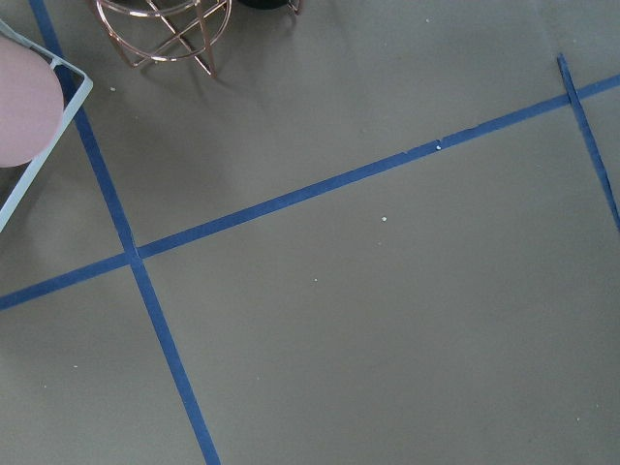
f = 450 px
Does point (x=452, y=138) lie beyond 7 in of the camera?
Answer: Yes
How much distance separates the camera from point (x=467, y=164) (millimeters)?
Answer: 387 mm
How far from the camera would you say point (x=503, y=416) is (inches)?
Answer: 15.2 in
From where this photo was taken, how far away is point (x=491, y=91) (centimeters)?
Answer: 39.2 cm
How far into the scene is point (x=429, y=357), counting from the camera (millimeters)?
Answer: 379 mm
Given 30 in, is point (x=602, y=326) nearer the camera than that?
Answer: Yes
